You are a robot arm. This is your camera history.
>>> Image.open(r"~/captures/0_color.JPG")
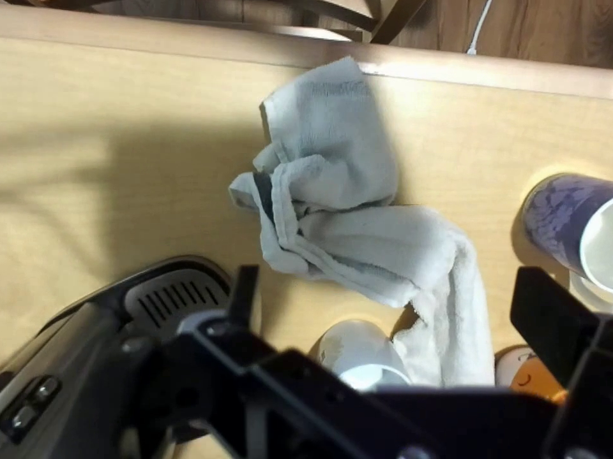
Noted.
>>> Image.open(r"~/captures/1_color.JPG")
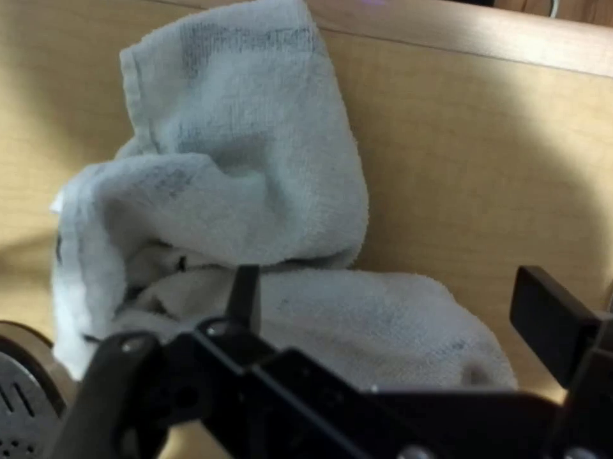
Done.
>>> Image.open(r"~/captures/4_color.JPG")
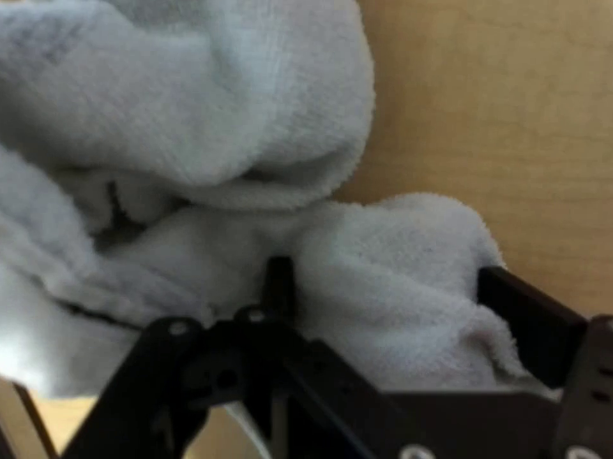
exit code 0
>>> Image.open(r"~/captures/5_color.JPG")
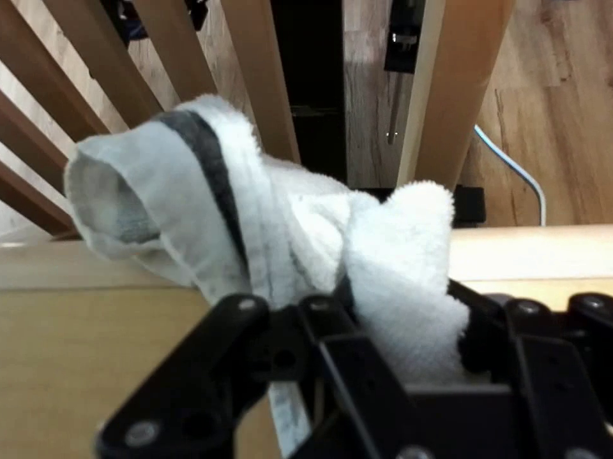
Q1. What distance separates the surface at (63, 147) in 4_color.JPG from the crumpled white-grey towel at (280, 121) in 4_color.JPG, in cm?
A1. approximately 5.8 cm

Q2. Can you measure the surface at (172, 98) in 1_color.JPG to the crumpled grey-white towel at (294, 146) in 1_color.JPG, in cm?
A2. approximately 5.6 cm

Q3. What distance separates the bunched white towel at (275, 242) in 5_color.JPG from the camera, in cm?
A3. approximately 15.4 cm

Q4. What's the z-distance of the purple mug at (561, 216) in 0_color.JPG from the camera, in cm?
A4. approximately 36.8 cm

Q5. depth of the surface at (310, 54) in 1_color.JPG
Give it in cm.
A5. approximately 18.8 cm

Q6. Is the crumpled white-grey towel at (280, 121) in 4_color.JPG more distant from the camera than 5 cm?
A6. yes

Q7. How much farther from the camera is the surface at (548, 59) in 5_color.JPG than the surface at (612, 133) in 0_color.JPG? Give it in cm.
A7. 64.9 cm

